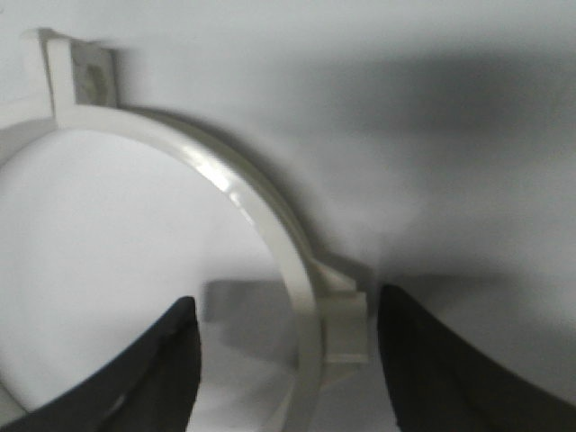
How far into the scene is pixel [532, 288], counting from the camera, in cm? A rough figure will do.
12

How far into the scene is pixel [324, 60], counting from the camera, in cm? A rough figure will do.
12

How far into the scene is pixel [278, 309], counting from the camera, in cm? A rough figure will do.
13

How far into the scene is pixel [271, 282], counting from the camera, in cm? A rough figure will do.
13

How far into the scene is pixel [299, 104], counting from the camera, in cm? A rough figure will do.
12

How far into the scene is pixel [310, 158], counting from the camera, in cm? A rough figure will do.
12

